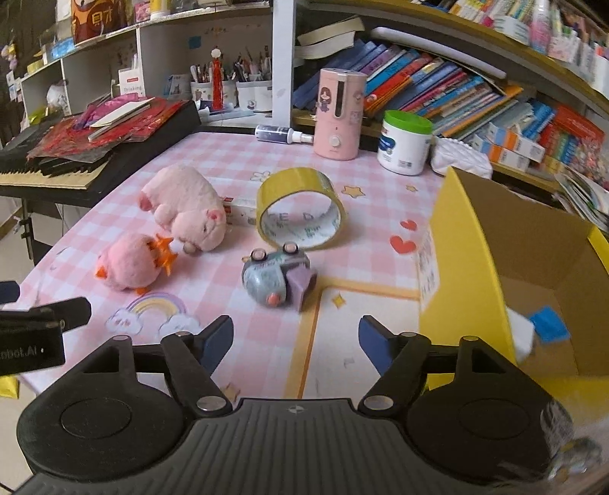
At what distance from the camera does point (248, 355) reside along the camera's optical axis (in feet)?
0.71

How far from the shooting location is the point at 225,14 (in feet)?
1.79

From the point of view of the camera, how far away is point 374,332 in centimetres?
10.8

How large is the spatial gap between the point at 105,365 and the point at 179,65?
3.025 ft

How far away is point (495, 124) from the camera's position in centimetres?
47.9

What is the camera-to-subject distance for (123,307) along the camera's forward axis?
0.787 feet

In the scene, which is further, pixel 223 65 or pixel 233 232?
pixel 223 65

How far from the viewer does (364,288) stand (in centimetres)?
27.5

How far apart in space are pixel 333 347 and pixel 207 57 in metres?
0.90

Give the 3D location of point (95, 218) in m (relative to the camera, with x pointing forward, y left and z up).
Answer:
(0.344, 0.292, 0.051)

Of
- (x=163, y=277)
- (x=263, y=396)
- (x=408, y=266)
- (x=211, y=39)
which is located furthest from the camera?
(x=211, y=39)

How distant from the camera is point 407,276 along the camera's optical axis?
0.29 metres

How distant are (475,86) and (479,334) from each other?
600 mm

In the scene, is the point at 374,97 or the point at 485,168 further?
the point at 374,97

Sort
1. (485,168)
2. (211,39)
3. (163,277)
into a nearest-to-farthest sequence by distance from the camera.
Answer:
(163,277), (485,168), (211,39)

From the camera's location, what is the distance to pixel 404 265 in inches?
11.78

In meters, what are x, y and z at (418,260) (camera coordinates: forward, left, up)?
(0.300, -0.140, -0.009)

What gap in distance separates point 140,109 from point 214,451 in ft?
2.26

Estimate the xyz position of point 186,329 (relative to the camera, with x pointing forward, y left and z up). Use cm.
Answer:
(23.0, 9.4, -6.7)

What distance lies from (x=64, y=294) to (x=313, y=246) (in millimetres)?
293

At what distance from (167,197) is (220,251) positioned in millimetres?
82

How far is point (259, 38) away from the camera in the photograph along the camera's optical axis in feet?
2.15

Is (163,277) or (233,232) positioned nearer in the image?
(163,277)
